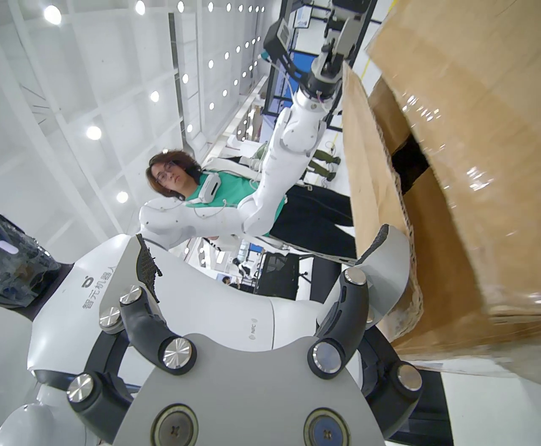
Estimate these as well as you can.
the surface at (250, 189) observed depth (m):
0.939
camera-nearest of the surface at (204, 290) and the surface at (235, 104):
surface at (204, 290)
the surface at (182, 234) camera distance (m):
0.563
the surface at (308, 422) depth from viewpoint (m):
0.050
